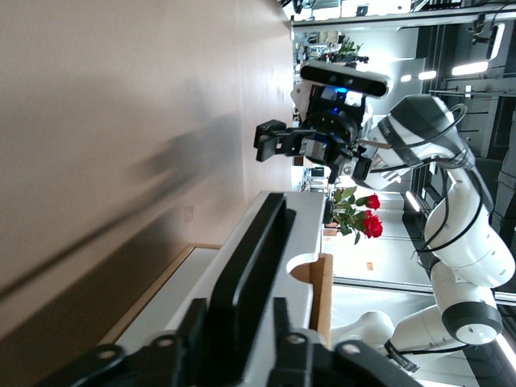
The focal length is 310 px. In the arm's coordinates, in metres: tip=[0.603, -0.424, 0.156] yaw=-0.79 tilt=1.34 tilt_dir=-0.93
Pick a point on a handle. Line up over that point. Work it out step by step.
Handle: pixel (258, 251)
Spot straight below the gripper: (7, 284)
Gap right in the image ≈ 0.041 m
Gap up in the image ≈ 0.020 m
Image right, in the arm's axes = (cos(yaw), sin(yaw)) = (cos(-0.79), sin(-0.79)) = (0.704, -0.710)
Image up, in the arm's axes = (-sin(yaw), cos(yaw)) = (0.710, 0.704)
Move = gap right * image right + gap up * image up = 0.041 * (0.704, -0.710) + 0.020 * (0.710, 0.704) = (0.043, -0.015) m
Goal = tip + move = (0.603, -0.424) + (0.043, -0.015) = (0.646, -0.439) m
Length of the move = sqrt(0.043^2 + (-0.015)^2) = 0.046 m
Already lined up (within 0.02 m)? 0.046 >= 0.02, so no
